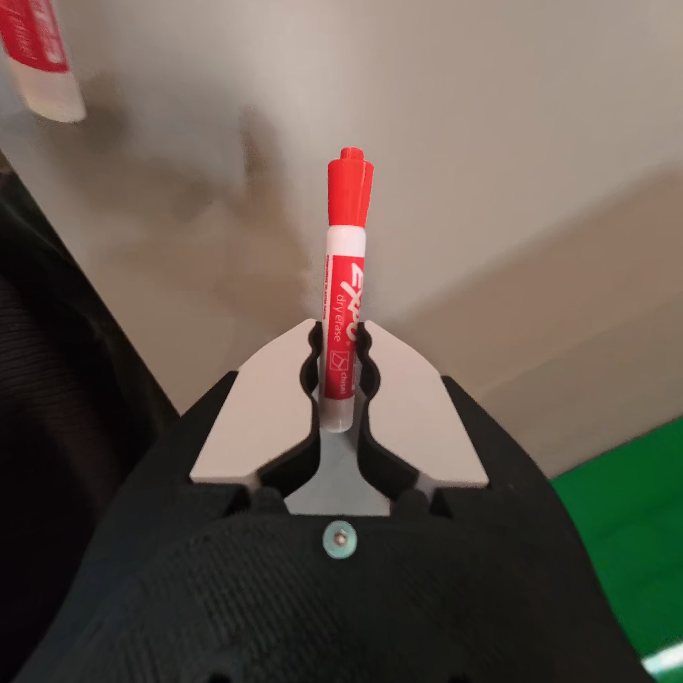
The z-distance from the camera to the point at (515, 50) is 17.0cm.
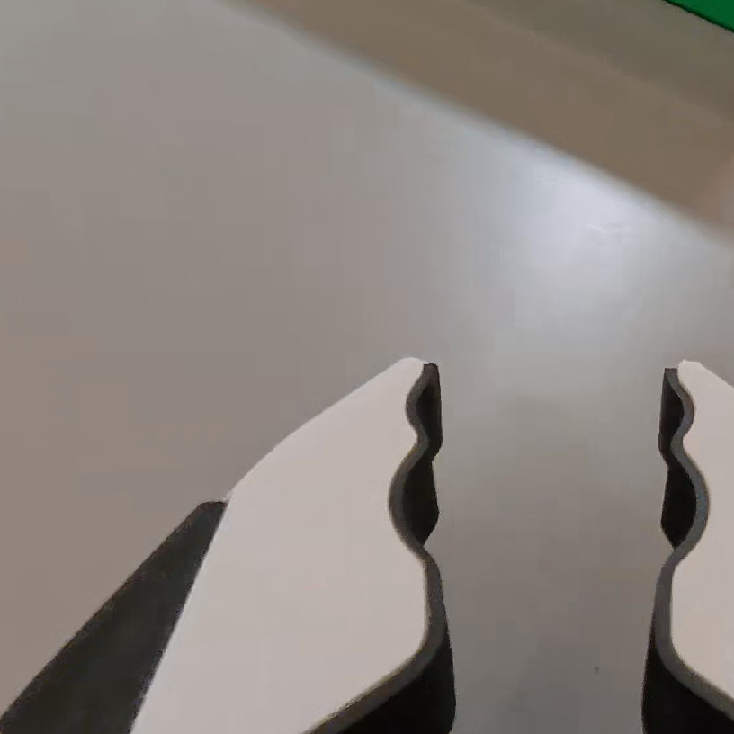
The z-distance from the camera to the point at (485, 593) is 17.2cm.
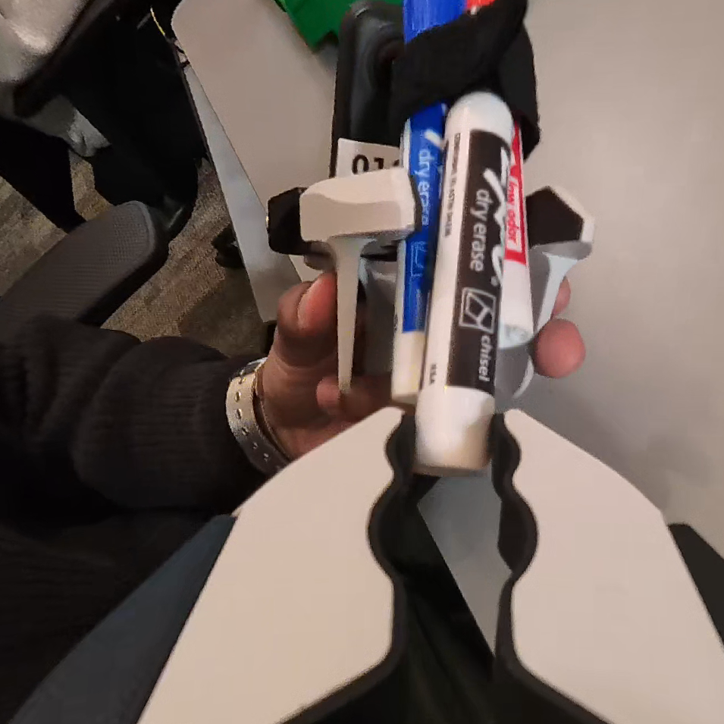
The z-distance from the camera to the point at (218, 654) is 7.2cm.
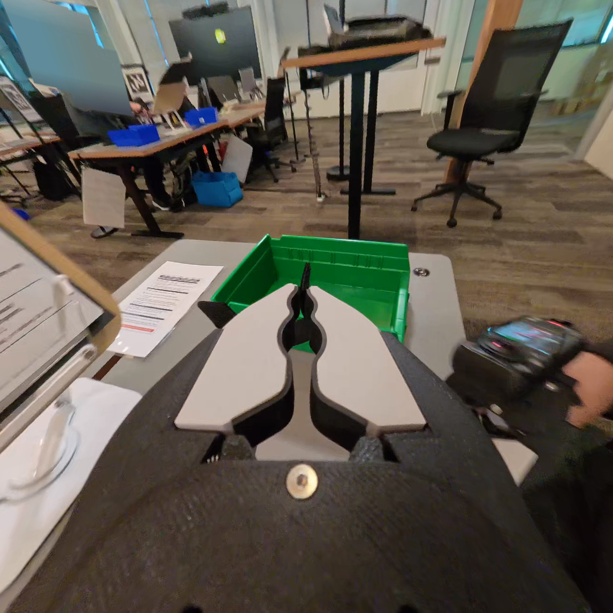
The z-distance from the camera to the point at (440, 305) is 48.4cm.
